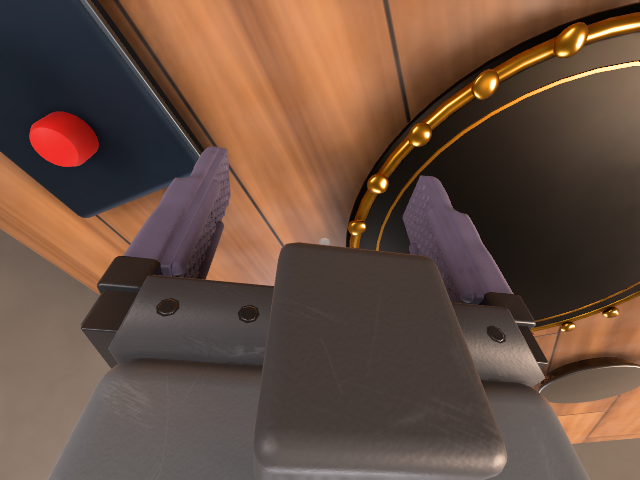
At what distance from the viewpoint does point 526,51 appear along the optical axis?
0.140 metres

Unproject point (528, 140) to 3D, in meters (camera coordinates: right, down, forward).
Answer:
(0.118, -0.056, 0.169)

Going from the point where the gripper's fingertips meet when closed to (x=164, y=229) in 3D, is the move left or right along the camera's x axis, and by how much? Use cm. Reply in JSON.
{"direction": "left", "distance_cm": 5.1}

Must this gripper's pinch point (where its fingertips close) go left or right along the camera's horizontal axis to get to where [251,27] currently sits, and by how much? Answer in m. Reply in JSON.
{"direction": "left", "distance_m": 0.036}

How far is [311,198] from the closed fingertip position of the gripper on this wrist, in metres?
0.068

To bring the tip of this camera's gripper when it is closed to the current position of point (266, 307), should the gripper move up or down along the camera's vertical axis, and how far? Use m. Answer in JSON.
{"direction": "down", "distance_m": 0.044}

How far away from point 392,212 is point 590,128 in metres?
0.115

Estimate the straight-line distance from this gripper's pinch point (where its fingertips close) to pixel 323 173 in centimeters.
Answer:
5.6

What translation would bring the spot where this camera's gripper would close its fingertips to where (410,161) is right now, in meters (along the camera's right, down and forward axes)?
(0.052, -0.018, 0.022)

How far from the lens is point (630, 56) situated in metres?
0.141

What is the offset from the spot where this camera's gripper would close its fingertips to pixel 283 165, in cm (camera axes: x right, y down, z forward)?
(-2.6, -2.3, 4.8)

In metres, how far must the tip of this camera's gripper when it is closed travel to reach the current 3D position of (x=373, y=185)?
0.040

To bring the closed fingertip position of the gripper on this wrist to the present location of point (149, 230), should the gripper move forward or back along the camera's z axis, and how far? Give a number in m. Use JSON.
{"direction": "back", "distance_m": 0.061}

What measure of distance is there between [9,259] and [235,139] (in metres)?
1.420

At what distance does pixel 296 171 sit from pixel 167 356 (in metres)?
0.164

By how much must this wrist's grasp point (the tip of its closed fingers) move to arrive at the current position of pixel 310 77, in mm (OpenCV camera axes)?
(-7, -62, 11)

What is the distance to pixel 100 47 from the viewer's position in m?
0.141

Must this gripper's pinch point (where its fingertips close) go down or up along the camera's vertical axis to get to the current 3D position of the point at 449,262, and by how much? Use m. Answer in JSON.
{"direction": "down", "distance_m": 0.037}

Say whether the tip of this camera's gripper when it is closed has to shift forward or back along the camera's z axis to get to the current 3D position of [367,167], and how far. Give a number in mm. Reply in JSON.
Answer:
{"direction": "forward", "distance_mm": 49}

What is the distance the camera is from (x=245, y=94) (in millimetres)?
173
